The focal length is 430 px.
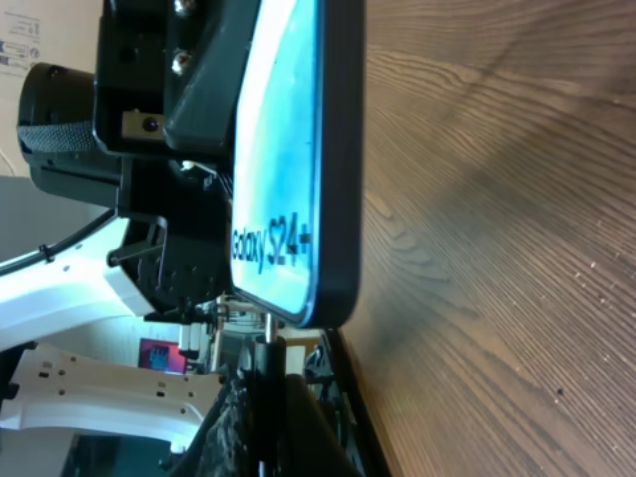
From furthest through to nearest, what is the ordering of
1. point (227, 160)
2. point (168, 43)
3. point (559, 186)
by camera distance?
1. point (559, 186)
2. point (227, 160)
3. point (168, 43)

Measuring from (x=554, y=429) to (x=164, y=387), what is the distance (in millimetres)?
326

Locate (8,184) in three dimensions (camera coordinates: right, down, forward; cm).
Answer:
(-240.5, -41.9, 310.3)

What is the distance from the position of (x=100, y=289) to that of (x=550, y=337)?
0.923 feet

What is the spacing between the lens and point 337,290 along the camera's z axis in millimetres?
63

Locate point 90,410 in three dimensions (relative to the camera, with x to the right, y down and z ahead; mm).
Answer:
(-207, 156, 371)

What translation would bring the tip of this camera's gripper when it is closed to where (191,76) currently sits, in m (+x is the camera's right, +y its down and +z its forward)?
(-0.028, -0.082, 0.028)

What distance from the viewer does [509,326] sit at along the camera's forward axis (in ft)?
0.96

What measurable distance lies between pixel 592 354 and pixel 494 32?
0.789 feet

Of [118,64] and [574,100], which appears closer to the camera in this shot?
[118,64]

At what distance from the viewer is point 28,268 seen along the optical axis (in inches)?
11.40

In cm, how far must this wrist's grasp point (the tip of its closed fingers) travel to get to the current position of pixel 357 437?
40.2

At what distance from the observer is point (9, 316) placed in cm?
28.6

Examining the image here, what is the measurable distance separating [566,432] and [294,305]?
0.24 meters

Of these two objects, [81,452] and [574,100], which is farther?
[81,452]

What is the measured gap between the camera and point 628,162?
228mm

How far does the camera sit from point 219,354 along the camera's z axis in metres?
2.48

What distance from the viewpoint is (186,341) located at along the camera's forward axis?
2499mm

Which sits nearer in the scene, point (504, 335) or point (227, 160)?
point (227, 160)

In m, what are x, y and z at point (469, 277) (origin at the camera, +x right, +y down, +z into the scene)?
(0.114, 0.030, 0.337)

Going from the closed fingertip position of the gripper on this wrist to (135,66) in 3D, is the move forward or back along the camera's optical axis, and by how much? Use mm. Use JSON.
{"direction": "forward", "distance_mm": 58}

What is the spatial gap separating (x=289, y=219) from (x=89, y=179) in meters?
0.20

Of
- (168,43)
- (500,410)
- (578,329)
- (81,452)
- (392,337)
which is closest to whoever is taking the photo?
(168,43)

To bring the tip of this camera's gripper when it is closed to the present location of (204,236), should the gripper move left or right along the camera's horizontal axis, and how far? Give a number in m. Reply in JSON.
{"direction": "left", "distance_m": 0.059}

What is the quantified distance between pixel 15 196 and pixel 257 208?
152.50 inches

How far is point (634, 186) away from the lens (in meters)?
0.22

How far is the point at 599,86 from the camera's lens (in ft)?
0.81
